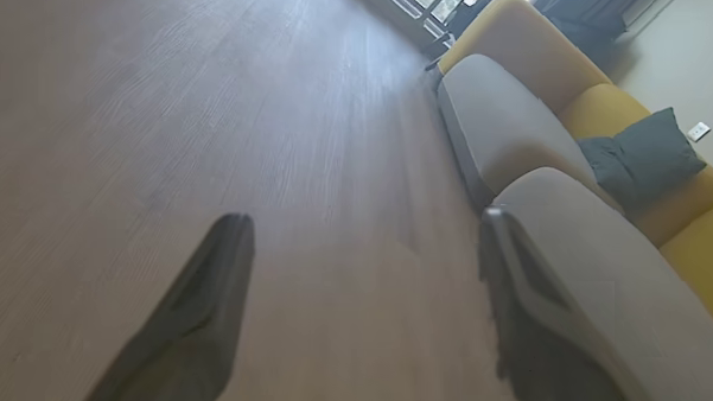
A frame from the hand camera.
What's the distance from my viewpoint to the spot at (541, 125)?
Looks like 2090 millimeters.
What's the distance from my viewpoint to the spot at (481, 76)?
Looks like 2437 millimeters.
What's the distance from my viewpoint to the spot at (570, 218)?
Looks like 1498 millimeters.
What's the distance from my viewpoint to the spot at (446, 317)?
Looks like 1342 millimeters.
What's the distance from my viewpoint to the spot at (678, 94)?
Looks like 2654 millimeters.
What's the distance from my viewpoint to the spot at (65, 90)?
Looks like 1033 millimeters.
